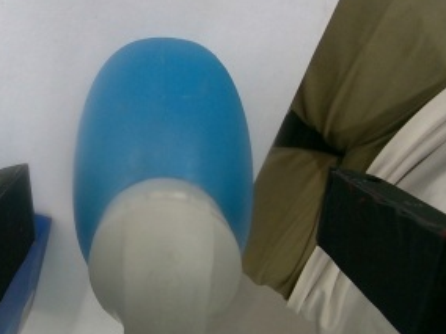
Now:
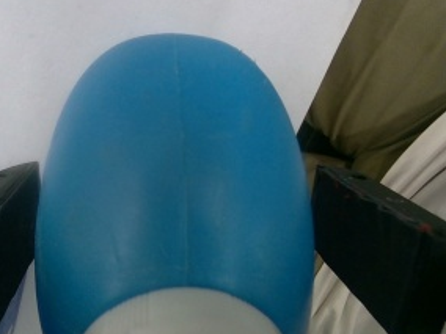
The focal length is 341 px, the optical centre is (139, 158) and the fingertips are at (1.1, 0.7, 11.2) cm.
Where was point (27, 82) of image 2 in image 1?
[50, 79]
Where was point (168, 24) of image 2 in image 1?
[168, 30]
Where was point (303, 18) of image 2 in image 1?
[284, 24]
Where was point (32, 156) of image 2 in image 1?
[54, 141]
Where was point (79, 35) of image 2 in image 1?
[94, 39]
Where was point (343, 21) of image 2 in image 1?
[319, 28]
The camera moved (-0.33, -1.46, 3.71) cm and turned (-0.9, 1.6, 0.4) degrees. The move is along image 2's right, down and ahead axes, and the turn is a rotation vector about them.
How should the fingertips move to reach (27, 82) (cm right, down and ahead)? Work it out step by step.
Same point in image 1: (50, 79)
Lens distortion: small
Corrected for the turn = (50, 79) rotated by (0.9, -1.6, -0.4) degrees = (39, 73)
Shift in x = 39 - 27 = 12 px
Pixels from centre = 39 - 139 = -100 px
Depth = (focal length * move right - pixels from centre * move ahead) / shift = (341 * (-0.33) - (-100) * 3.71) / 12 = (-112.53 - (-371)) / 12 = 258.47 / 12 = 21.5 cm
Right of the camera = (x - centre x) * depth / focal length = (27 - 139) * 21.5 / 341 = -7.1 cm
Down from the camera = (y - centre y) * depth / focal length = (82 - 158) * 21.5 / 341 = -4.8 cm
Offset = (right, down, depth) - fingertips = (-7.1, -4.8, 21.5) - (1.1, 0.7, 11.2) = (-8.2, -5.5, 10.3) cm
Would closing now pinch that exact spot? no
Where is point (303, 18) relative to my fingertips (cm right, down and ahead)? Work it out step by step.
Same point in image 1: (284, 24)
Lens distortion: small
Corrected for the turn = (284, 24) rotated by (0.9, -1.6, -0.4) degrees = (273, 18)
Shift in x = 273 - 303 = -30 px
Pixels from centre = 273 - 139 = 134 px
Depth = (focal length * move right - pixels from centre * move ahead) / shift = (341 * (-0.33) - 134 * 3.71) / (-30) = (-112.53 - 497.14) / (-30) = -609.67 / (-30) = 20.3 cm
Right of the camera ~ 9.9 cm
Down from the camera ~ -8.4 cm
Offset = (right, down, depth) - fingertips = (9.9, -8.4, 20.3) - (1.1, 0.7, 11.2) = (8.8, -9.1, 9.1) cm
Would closing now pinch that exact spot? no
